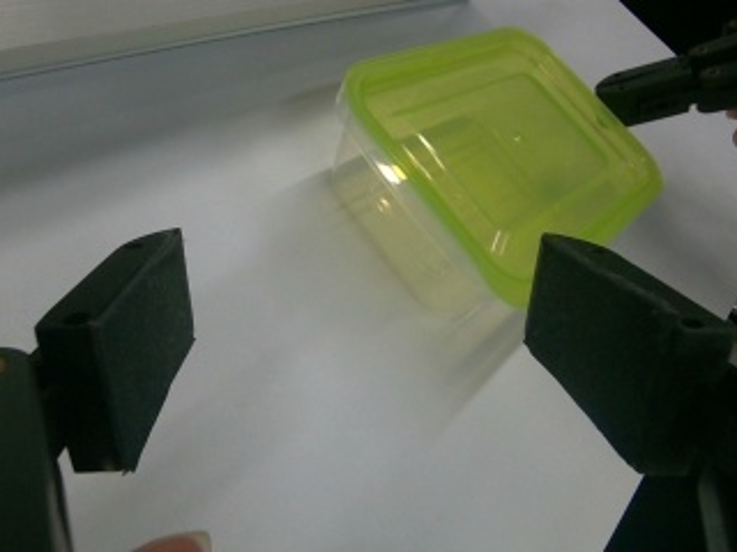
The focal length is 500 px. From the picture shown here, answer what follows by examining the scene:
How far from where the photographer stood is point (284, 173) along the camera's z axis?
0.214 meters

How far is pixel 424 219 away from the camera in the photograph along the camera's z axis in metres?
0.171

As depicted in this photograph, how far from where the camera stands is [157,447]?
0.462ft

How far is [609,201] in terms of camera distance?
0.225m

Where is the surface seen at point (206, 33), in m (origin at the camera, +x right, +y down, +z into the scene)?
(-0.077, -0.115, 0.229)

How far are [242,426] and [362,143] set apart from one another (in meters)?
0.105

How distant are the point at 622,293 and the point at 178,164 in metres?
0.164

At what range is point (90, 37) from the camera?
7.37 inches

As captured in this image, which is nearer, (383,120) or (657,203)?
(383,120)

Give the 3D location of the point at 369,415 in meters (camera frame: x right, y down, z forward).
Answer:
(0.000, 0.049, 0.177)

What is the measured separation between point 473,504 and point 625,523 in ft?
0.234

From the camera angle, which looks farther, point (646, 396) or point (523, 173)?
point (523, 173)

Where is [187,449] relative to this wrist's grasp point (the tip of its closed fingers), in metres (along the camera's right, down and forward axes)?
(-0.050, 0.056, 0.037)

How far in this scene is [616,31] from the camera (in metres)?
0.477

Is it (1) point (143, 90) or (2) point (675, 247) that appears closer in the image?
(1) point (143, 90)

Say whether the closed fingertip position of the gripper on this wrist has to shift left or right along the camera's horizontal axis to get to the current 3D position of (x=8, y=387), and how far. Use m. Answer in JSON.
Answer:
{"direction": "left", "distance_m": 0.043}

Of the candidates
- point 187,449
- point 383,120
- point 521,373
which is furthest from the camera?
point 521,373

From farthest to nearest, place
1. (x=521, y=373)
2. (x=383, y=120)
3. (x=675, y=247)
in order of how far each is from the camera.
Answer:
(x=675, y=247), (x=521, y=373), (x=383, y=120)

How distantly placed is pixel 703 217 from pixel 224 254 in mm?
344

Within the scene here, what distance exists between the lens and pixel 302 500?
0.501 ft

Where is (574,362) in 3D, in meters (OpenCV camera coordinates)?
(0.039, 0.016, 0.098)

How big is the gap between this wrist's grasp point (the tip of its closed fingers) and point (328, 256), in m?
0.096

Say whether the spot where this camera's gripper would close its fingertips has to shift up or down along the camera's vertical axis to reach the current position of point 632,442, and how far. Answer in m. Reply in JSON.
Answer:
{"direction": "down", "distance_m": 0.032}

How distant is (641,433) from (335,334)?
118 mm

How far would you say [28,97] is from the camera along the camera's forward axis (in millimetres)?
175

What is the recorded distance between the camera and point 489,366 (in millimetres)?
213
